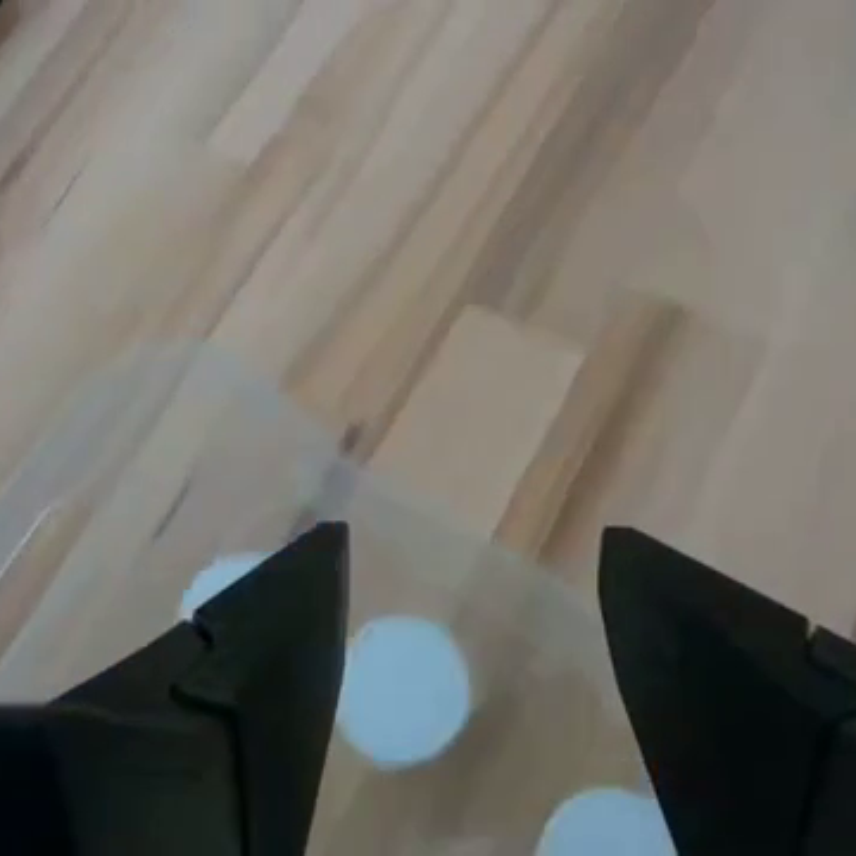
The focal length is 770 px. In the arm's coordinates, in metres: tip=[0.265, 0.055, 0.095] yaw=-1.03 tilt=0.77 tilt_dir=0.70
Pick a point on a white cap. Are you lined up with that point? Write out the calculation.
White cap: pixel (609, 819)
Spot straight below the gripper: (514, 661)
Gap right in the picture ≈ 0.021 m
Gap up in the picture ≈ -0.037 m
Picture right, in the arm's axes = (cos(yaw), sin(yaw)) = (cos(-1.03), sin(-1.03)) = (0.515, -0.857)
Picture up, in the arm's axes = (-sin(yaw), cos(yaw)) = (0.857, 0.515)
Move = gap right * picture right + gap up * picture up = 0.021 * (0.515, -0.857) + (-0.037) * (0.857, 0.515) = (-0.021, -0.037) m
Goal = tip + move = (0.265, 0.055) + (-0.021, -0.037) = (0.244, 0.018) m
Distance to move = sqrt((-0.021)^2 + (-0.037)^2) = 0.043 m
Lined up (within 0.02 m)? 0.043 >= 0.02, so no
